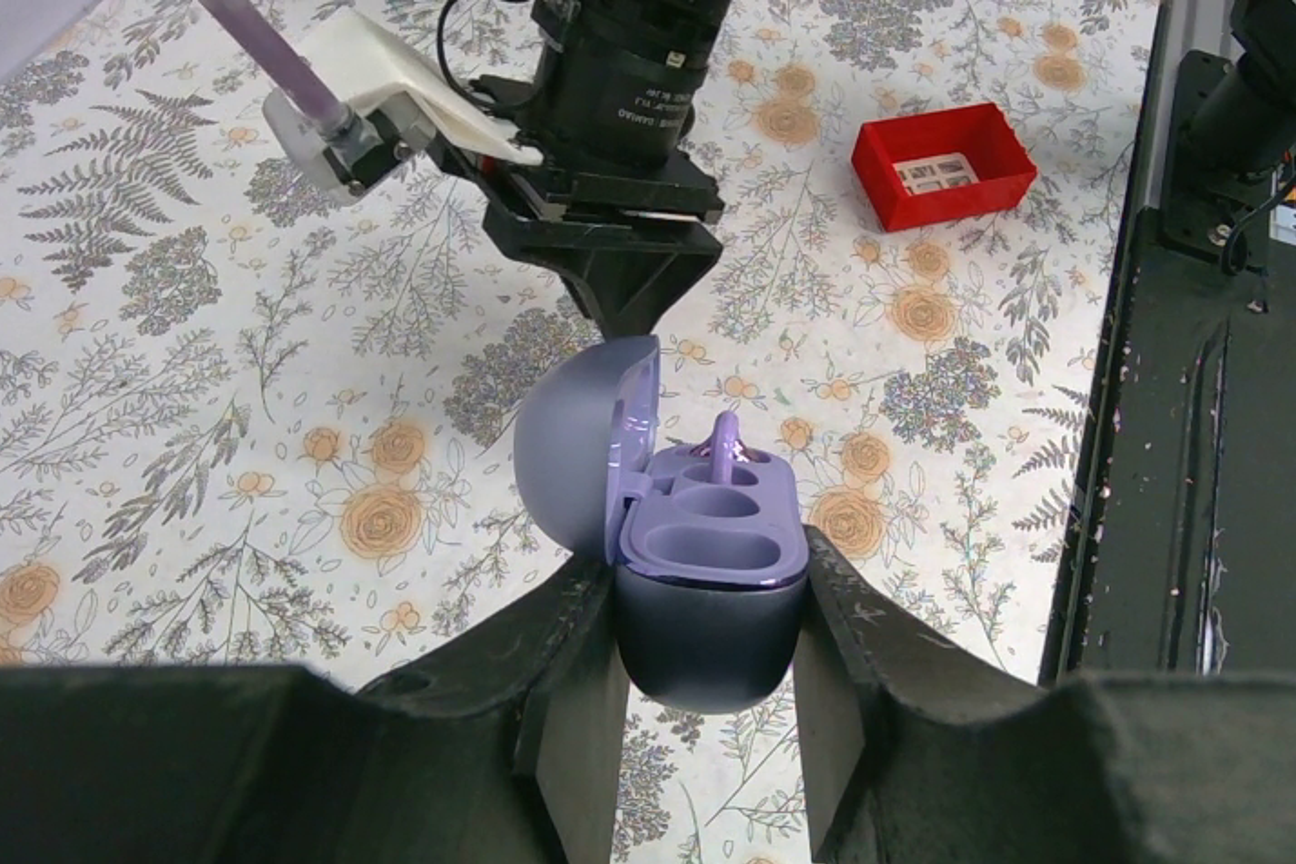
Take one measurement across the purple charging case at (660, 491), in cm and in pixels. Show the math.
Actual size ≈ 5.9 cm
Edges: (576, 354), (778, 683)
Size in pixels = √((778 − 576)² + (683 − 354)²) = 386 px
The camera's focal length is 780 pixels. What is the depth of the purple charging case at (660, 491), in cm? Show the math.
Depth = focal length × actual size ÷ size in pixels = 780 × 5.9 ÷ 386 = 11.9 cm
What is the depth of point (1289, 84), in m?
0.456
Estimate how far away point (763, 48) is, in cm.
56.4
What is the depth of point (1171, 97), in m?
0.574
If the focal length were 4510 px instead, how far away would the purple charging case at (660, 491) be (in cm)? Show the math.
Depth = focal length × actual size ÷ size in pixels = 4510 × 5.9 ÷ 386 = 68.9 cm
